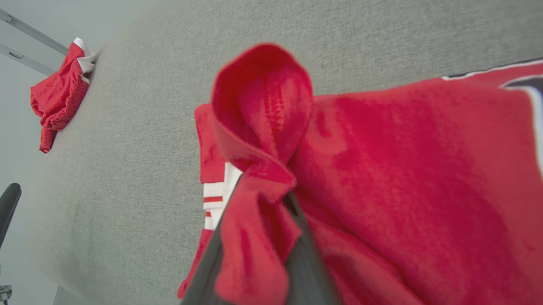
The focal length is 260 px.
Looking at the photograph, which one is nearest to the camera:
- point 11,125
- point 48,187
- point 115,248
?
point 115,248

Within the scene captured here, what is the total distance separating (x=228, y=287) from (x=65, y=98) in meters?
0.56

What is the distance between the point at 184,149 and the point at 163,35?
202 mm

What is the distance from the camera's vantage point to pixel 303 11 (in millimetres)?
215

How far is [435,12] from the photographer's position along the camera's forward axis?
0.16 metres

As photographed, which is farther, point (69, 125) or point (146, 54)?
point (69, 125)

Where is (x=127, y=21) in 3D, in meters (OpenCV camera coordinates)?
(-0.509, -0.464, 0.871)

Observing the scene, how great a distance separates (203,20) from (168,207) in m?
0.22

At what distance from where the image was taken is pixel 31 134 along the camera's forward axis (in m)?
0.80

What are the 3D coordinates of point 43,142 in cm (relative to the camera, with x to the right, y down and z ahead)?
(-46.6, -2.1, 48.4)

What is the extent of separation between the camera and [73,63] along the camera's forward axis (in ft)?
1.47

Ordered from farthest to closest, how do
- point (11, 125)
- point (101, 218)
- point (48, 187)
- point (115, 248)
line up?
point (11, 125) → point (48, 187) → point (101, 218) → point (115, 248)

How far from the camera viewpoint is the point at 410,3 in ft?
0.56

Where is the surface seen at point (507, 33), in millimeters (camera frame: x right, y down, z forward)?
(122, -61, 137)

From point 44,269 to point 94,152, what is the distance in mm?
215

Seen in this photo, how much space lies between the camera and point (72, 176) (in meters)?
0.37

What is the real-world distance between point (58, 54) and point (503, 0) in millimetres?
1414

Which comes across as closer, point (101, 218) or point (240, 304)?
point (240, 304)

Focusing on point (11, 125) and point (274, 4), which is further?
point (11, 125)

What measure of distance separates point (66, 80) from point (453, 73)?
0.59m

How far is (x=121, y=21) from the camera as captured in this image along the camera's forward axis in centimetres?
87.4

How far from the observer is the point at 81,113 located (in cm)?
43.3

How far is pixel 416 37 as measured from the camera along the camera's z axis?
160 millimetres
